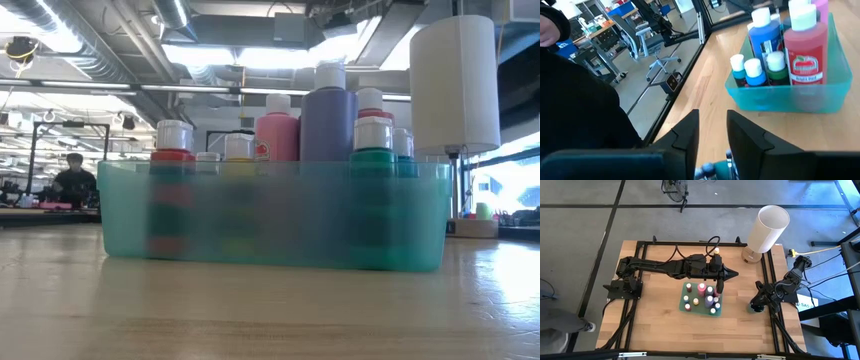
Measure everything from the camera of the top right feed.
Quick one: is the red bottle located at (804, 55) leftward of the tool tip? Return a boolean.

False

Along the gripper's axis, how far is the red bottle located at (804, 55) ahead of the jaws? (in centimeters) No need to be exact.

12

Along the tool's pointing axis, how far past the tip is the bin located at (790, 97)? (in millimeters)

142

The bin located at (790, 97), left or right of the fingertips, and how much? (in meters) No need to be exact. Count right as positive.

0.14

